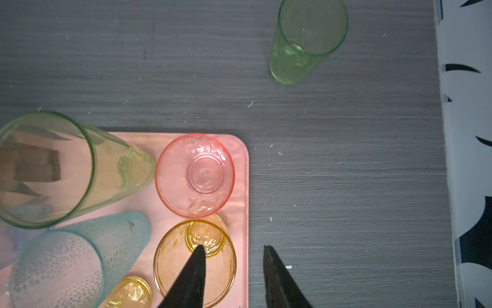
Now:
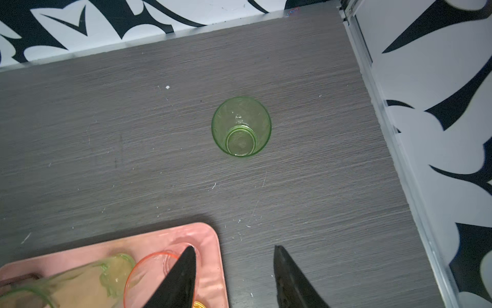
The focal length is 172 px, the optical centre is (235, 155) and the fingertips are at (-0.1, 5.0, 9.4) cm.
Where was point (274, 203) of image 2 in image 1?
[311, 137]
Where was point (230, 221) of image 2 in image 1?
[261, 144]
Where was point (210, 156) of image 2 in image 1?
[251, 72]
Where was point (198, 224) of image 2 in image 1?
[229, 138]
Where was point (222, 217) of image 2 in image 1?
[254, 138]
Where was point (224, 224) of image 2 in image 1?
[254, 145]
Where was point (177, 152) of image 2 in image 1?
[215, 59]
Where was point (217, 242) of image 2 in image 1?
[247, 161]
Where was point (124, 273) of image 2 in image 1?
[144, 171]
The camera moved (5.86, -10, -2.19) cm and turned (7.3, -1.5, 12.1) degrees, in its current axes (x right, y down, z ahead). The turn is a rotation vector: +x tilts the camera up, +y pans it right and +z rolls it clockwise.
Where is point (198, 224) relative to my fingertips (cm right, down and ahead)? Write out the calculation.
Same point in image 1: (229, 138)
Lens distortion: small, but non-square pixels can throw off triangulation
Depth by eye ~ 29.1 cm
Right of the camera ~ -6.3 cm
Down from the camera ~ 11.1 cm
Offset = (right, down, depth) - fingertips = (-6.3, 11.1, 29.1) - (-0.1, 5.0, 9.4) = (-6.2, 6.1, 19.7) cm
Between the fingers? no
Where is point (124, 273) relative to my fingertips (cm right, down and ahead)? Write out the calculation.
Same point in image 1: (144, 171)
Lens distortion: small, but non-square pixels can throw off triangulation
Depth by eye ~ 25.8 cm
Right of the camera ~ -16.6 cm
Down from the camera ~ 16.6 cm
Offset = (right, down, depth) - fingertips = (-16.6, 16.6, 25.8) - (-0.1, 5.0, 9.4) = (-16.5, 11.6, 16.4) cm
Between the fingers? no
